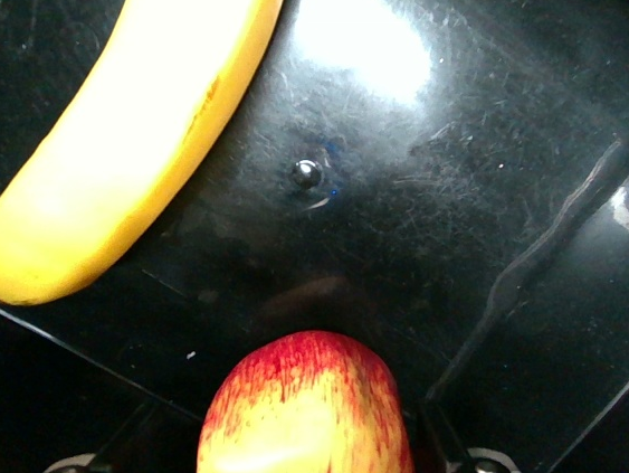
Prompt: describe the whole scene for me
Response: a glossy black surface with scratches and a bright light reflection fills most of the view. part of a yellow banana comes in at the upper left, and a red and yellow apple is cut off by the bottom edge. bits of what looks like the gripper show at the bottom on both sides of the apple.

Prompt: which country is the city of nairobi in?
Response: kenya

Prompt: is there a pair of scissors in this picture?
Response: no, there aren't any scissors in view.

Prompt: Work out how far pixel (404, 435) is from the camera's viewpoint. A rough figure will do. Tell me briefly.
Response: 128 millimetres from the camera.

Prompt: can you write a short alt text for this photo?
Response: a banana and a red and yellow apple against a scratched, shiny black surface.

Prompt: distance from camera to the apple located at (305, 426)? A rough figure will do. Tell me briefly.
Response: Roughly 113 millimetres from the viewpoint.

